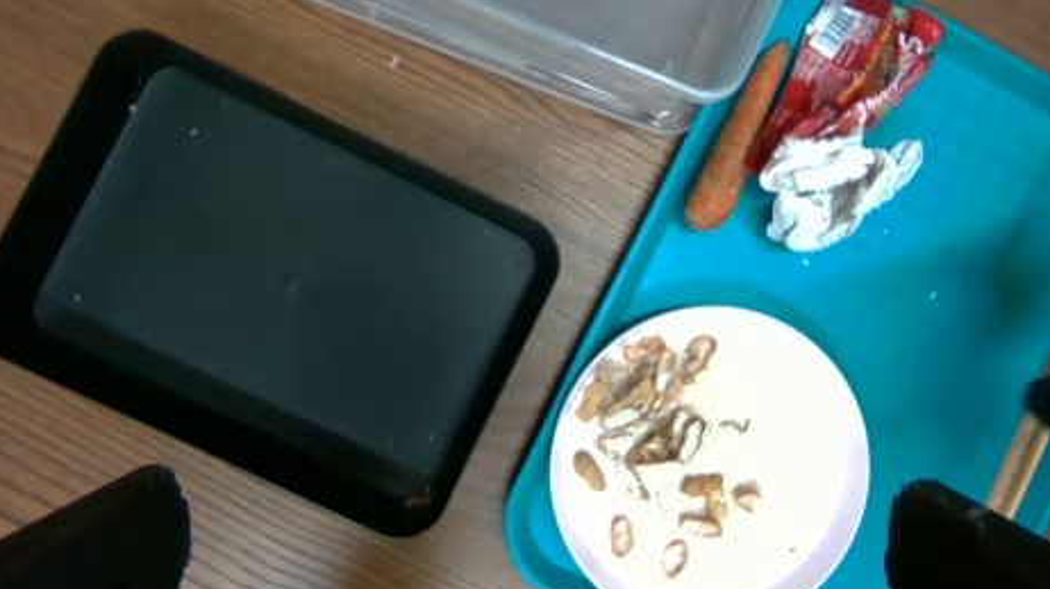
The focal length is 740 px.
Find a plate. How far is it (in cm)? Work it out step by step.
Position in the image: (773, 383)
Edges: (551, 469), (869, 469)
Size in the image = 869 - 551 = 318 px
True size: about 18.5 cm
Depth = focal length * true size / size in the image = 740 * 18.5 / 318 = 43.1 cm
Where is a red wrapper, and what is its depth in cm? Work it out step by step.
Position in the image: (869, 42)
Edges: (792, 70), (885, 113)
Size in the image = sqrt((885 - 792)^2 + (113 - 70)^2) = 102 px
True size: about 5.9 cm
Depth = focal length * true size / size in the image = 740 * 5.9 / 102 = 42.8 cm
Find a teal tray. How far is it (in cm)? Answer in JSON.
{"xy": [930, 301], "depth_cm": 45.4}
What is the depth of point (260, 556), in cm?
42.0
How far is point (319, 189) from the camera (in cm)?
42.5
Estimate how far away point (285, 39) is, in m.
0.429
